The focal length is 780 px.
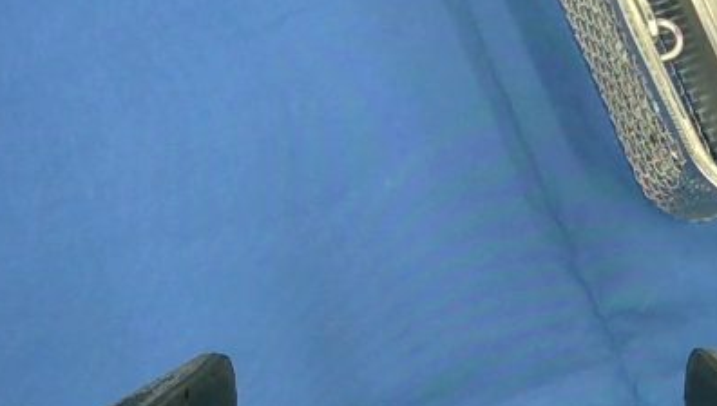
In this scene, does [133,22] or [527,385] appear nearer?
[527,385]

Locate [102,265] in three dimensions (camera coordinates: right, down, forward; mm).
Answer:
(-102, 26, 332)

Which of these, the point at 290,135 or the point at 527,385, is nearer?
the point at 527,385

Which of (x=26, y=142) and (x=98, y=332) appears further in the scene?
(x=26, y=142)

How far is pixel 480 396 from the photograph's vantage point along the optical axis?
12.33 inches

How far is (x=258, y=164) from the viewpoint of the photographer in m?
0.344

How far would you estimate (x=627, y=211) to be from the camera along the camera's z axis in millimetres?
335

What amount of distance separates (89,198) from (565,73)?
0.697ft

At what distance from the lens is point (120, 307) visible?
32.7 centimetres

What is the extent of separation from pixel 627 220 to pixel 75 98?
0.793 ft

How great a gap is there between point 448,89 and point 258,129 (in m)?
0.085

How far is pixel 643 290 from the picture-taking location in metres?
0.325

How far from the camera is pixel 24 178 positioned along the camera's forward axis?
1.125ft

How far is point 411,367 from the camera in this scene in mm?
317

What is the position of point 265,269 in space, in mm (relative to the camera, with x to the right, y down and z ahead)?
(-37, 28, 330)

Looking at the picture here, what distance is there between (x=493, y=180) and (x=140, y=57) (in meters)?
0.161

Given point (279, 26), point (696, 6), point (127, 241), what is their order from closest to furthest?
point (696, 6)
point (127, 241)
point (279, 26)

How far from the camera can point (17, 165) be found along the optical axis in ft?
1.130

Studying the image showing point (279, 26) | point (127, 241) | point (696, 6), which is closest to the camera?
point (696, 6)

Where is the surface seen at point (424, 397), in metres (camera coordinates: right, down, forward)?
(0.027, 0.079, 0.313)

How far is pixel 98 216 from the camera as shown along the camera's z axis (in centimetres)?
33.8

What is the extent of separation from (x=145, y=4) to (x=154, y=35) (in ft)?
0.050

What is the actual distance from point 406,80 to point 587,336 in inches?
5.40
